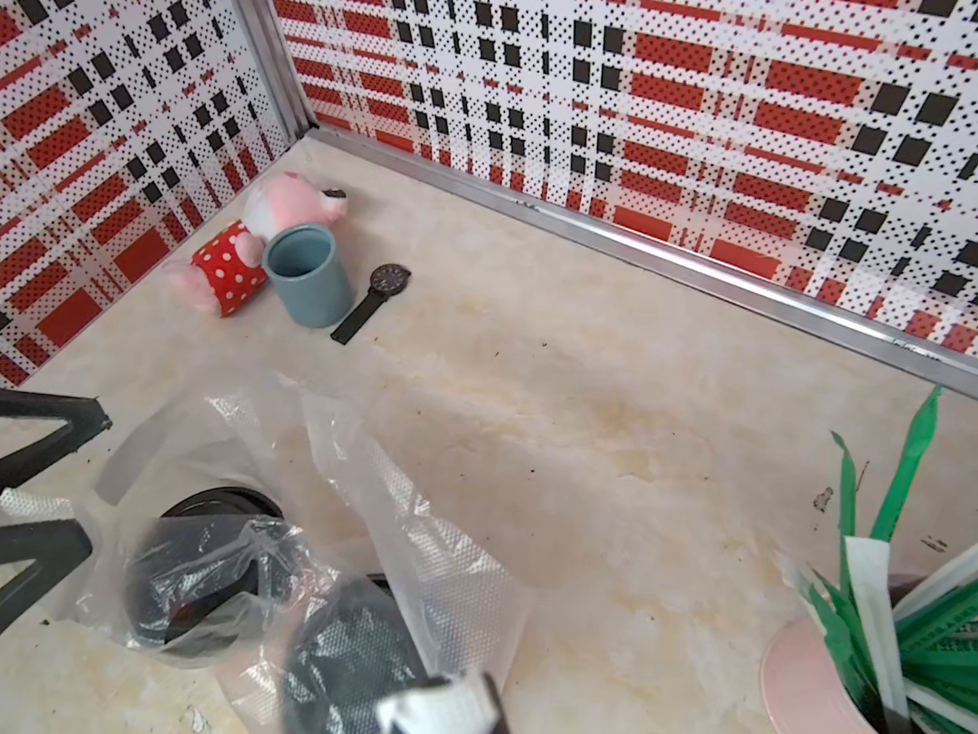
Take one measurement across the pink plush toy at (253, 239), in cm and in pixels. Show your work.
Physical span ≈ 17.6 cm
Edges: (184, 300), (314, 187)
Span in the image = √((314 - 184)² + (300 - 187)²) = 172 px
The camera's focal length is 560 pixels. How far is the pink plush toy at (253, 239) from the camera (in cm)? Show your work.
Depth = focal length · physical span / span in the image = 560 · 17.6 / 172 = 57.3 cm
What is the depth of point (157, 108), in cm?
68.4
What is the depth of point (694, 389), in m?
0.510
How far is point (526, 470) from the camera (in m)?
0.491
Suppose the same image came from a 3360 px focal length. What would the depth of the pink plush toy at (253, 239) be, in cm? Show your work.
Depth = focal length · physical span / span in the image = 3360 · 17.6 / 172 = 343.8 cm
